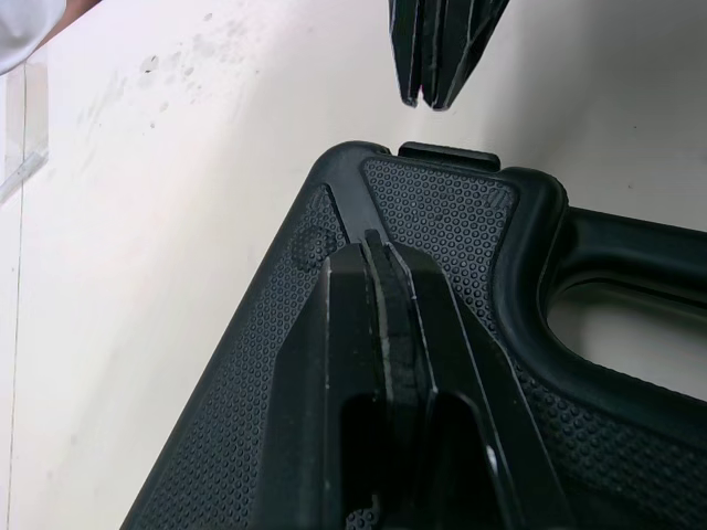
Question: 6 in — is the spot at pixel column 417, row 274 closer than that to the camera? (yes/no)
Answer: Yes

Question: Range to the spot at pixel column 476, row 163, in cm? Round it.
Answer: 11 cm

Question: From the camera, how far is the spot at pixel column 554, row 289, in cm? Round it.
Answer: 10 cm

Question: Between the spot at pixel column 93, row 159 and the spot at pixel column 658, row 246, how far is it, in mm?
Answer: 356 mm

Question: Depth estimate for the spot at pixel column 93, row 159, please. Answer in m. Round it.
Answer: 0.32 m

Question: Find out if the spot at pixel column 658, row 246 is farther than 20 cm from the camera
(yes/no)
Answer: No

